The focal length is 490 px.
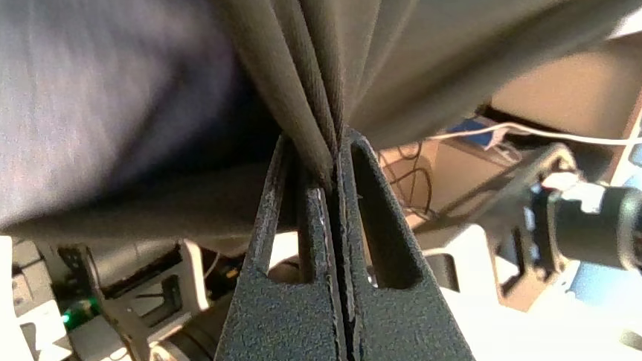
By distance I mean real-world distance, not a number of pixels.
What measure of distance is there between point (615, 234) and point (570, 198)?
0.052 metres

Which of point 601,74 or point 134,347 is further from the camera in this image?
point 601,74

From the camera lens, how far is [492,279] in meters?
0.470

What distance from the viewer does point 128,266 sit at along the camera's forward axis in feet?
1.984

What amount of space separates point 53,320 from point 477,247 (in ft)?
1.579

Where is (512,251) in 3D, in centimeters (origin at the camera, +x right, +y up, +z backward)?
(19.4, -7.3, -52.4)

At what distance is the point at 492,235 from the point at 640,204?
0.144 meters

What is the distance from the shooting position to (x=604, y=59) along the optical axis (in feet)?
3.760

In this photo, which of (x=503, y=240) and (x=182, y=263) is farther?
(x=182, y=263)

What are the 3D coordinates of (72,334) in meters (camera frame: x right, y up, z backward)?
(-0.358, -0.221, -0.677)

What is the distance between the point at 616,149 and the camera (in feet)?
3.927

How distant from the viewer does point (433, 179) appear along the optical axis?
1.550 meters

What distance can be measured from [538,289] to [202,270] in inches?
16.44

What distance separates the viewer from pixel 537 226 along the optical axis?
0.526 m

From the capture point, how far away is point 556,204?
0.522m

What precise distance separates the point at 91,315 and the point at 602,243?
65.7 centimetres

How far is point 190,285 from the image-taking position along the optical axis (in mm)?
661

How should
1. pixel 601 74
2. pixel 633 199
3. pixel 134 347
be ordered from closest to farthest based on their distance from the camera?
pixel 633 199 → pixel 134 347 → pixel 601 74

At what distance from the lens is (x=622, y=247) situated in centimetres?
48.7

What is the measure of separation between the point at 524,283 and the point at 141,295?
46.0 centimetres

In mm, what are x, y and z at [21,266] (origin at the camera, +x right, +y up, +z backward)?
(-320, -92, -494)

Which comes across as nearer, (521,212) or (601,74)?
(521,212)

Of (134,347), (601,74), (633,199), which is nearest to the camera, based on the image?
(633,199)
